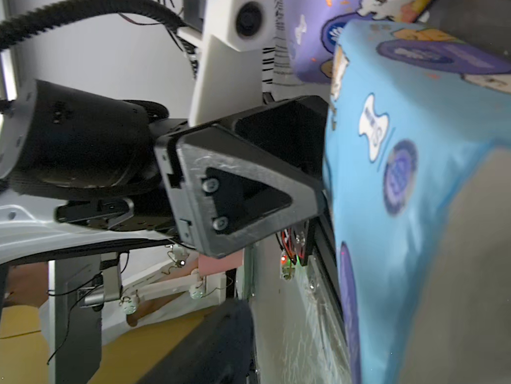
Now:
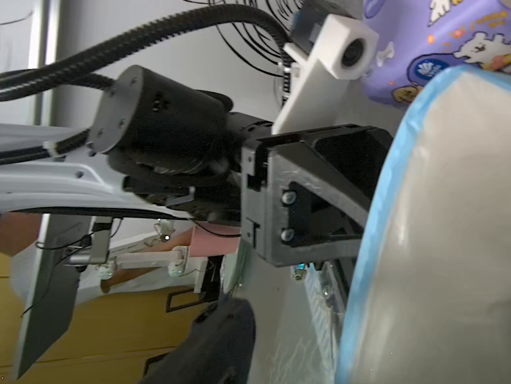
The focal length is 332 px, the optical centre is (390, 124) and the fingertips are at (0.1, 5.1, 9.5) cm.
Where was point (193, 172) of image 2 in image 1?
[120, 184]
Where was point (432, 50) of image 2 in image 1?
[335, 13]
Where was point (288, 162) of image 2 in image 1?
[198, 149]
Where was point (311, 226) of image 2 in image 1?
[249, 212]
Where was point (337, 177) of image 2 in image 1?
[256, 152]
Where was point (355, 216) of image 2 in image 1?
[279, 185]
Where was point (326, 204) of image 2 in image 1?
[256, 184]
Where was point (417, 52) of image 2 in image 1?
[323, 18]
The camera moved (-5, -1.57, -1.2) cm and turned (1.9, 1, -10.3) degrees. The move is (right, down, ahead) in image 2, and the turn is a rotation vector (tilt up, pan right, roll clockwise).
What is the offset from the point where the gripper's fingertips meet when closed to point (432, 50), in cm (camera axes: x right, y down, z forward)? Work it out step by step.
In image 1: (335, 13)
Lens distortion: small
Corrected for the turn = (335, 13) rotated by (-1.9, -1, 10.3) degrees = (349, 16)
Parallax in x = 349 − 432 = -83 px
Pixels from centre = 349 − 390 = -41 px
Depth = (focal length × move right − pixels from centre × move ahead) ÷ parallax = (332 × (-5) − (-41) × (-1.2)) ÷ (-83) = (-1660 − 49.2) ÷ (-83) = -1709.2 ÷ (-83) = 20.6 cm
Right of the camera ≈ 2.6 cm
Down from the camera ≈ -4.2 cm
From the fingertips = (right, down, depth) − fingertips = (2.6, -4.2, 20.6) − (0.1, 5.1, 9.5) = (2.5, -9.3, 11.1) cm
Between the fingers? no
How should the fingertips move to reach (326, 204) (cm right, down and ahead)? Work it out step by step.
In image 1: (256, 184)
Lens distortion: small
Corrected for the turn = (256, 184) rotated by (-1.9, -1, 10.3) degrees = (239, 170)
Parallax in x = 239 − 326 = -87 px
Pixels from centre = 239 − 390 = -151 px
Depth = (focal length × move right − pixels from centre × move ahead) ÷ parallax = (332 × (-5) − (-151) × (-1.2)) ÷ (-87) = (-1660 − 181.2) ÷ (-87) = -1841.2 ÷ (-87) = 21.2 cm
Right of the camera ≈ -4.0 cm
Down from the camera ≈ 4.8 cm
From the fingertips = (right, down, depth) − fingertips = (-4.0, 4.8, 21.2) − (0.1, 5.1, 9.5) = (-4.1, -0.3, 11.7) cm
Between the fingers? no
